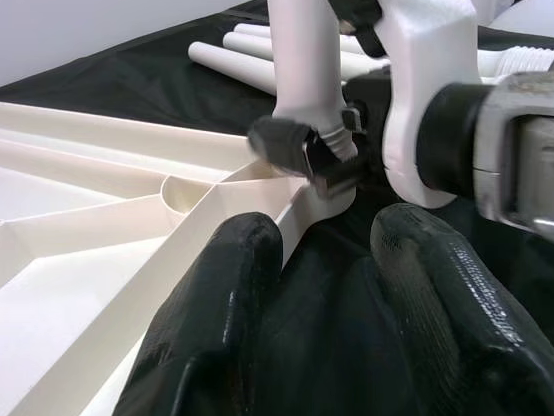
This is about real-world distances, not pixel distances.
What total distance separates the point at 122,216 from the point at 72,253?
0.145 ft

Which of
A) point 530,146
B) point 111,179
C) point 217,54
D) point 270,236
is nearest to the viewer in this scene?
point 270,236

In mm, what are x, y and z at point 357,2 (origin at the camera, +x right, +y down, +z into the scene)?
(30, -75, 142)

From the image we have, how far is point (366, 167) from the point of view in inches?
7.19

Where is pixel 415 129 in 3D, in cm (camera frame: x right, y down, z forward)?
(5.2, -2.9, 14.8)

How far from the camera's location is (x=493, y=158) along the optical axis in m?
0.125

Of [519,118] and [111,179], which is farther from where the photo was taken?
[111,179]

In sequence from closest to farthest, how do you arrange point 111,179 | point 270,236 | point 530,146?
1. point 270,236
2. point 530,146
3. point 111,179

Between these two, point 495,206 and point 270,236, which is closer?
point 270,236

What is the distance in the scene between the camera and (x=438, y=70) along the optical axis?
0.469 ft

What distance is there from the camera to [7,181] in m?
0.313

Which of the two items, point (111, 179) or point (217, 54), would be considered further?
point (217, 54)

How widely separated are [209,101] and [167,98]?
1.99 inches

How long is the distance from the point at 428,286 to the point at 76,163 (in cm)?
27.5

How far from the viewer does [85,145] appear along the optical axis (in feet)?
1.069

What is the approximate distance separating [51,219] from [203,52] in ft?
0.925

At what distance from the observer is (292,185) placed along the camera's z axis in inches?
8.52

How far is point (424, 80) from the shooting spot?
0.143 metres

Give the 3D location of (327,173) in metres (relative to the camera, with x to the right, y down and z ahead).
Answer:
(0.023, -0.015, 0.181)

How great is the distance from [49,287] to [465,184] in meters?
0.217

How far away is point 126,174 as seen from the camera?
0.262 meters

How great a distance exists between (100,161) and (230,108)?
142 millimetres

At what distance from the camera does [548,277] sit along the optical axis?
0.605 ft
